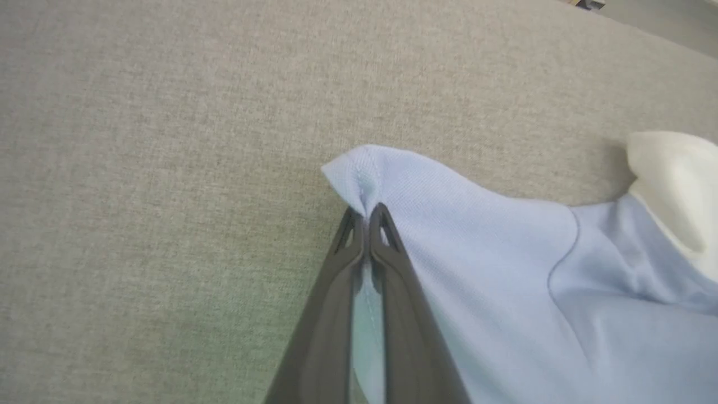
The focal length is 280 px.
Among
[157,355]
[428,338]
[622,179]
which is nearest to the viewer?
[428,338]

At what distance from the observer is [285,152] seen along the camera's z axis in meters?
0.138

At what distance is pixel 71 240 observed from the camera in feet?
0.390

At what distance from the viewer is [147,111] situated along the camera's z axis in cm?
13.5

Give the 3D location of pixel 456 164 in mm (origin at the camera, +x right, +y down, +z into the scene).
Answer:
(54, -14, 147)

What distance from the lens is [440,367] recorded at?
52 mm

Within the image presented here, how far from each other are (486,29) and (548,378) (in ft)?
0.671

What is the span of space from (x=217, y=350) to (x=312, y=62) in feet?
0.494

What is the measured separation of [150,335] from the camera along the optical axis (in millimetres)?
115

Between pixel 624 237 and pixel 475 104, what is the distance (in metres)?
0.113

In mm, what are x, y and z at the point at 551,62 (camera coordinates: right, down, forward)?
(131, -86, 179)

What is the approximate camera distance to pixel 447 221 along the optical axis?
5.27 inches

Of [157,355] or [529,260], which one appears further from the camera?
[529,260]

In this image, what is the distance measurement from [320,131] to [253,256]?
0.070 metres

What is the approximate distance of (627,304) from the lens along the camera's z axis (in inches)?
5.40

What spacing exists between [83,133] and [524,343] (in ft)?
0.787

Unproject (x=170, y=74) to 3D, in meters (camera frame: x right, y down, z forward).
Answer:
(-0.098, -0.061, 0.141)

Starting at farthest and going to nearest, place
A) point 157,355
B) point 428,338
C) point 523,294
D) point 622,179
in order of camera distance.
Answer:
point 622,179, point 523,294, point 157,355, point 428,338

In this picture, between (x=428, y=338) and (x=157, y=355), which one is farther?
(x=157, y=355)

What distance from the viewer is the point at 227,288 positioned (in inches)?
4.79

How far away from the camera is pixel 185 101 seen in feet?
0.453

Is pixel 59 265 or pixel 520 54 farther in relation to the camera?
pixel 520 54

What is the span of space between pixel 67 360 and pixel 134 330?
3.2 centimetres
